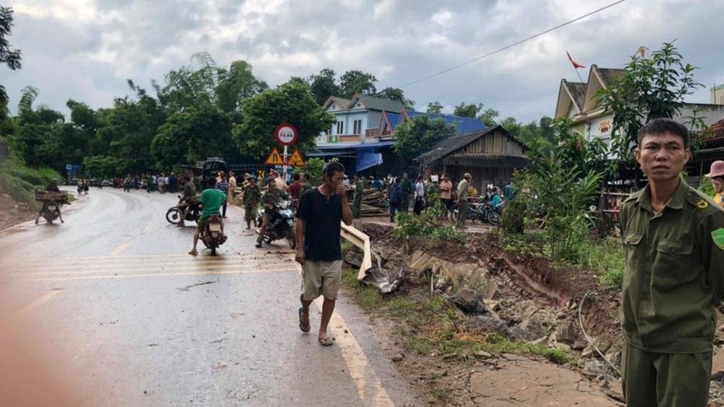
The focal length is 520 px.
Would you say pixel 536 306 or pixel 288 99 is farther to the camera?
pixel 288 99

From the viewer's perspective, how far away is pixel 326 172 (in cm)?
532

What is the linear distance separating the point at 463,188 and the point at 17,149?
50457 millimetres

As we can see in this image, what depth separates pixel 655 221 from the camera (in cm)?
248

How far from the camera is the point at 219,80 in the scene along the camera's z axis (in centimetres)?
5706

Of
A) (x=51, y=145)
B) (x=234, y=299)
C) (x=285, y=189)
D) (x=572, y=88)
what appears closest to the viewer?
(x=234, y=299)

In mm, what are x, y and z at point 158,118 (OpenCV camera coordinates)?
(-21970, -9248, 56031)

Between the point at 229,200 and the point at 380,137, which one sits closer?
the point at 229,200

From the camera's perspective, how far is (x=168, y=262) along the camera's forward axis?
32.6 ft

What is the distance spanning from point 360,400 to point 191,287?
4.55 meters

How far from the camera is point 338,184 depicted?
540 cm

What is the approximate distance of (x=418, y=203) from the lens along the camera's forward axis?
62.6ft

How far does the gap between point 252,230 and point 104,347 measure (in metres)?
11.2

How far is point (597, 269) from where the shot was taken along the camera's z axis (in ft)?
24.9

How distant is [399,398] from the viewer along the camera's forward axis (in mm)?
4059

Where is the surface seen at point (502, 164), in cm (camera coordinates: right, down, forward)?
(808, -226, 2975)

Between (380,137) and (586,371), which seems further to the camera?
(380,137)

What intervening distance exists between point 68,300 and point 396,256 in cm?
631

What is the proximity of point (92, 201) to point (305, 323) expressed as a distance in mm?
29211

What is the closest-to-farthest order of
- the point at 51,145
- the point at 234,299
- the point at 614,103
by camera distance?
the point at 234,299
the point at 614,103
the point at 51,145

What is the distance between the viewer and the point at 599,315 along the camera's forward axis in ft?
20.3

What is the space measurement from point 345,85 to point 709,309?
65.0 meters

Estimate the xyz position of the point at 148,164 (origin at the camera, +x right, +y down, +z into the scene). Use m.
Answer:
(-22.89, -4.23, 55.66)
